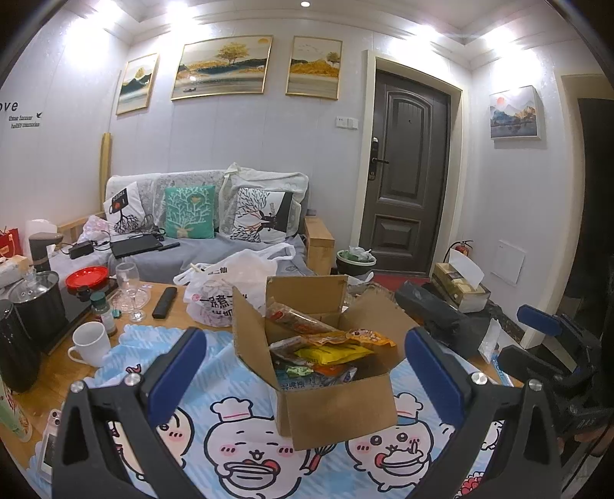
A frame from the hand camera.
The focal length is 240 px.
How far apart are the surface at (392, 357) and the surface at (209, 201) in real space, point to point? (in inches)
Estimated: 61.3 inches.
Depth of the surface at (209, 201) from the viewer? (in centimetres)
150.9 centimetres, roughly.
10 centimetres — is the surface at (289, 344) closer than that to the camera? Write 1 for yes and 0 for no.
0
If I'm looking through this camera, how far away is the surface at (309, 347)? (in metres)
Looks like 0.305 metres.
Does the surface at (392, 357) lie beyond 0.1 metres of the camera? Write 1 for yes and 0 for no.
1
